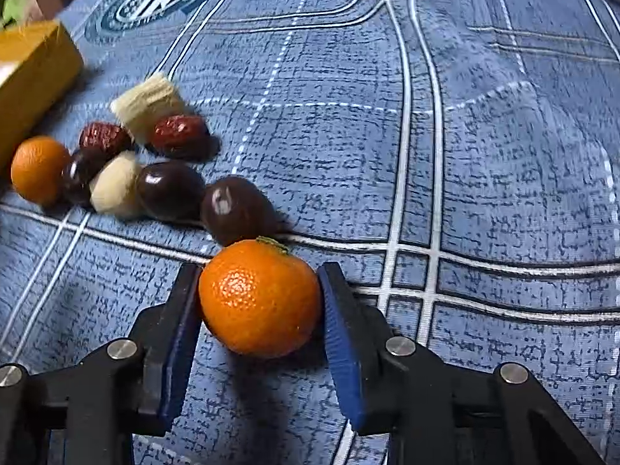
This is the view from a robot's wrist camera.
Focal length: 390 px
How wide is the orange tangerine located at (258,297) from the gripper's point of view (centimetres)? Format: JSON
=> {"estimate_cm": 3.3}
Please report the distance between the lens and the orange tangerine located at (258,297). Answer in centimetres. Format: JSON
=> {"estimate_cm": 9.7}
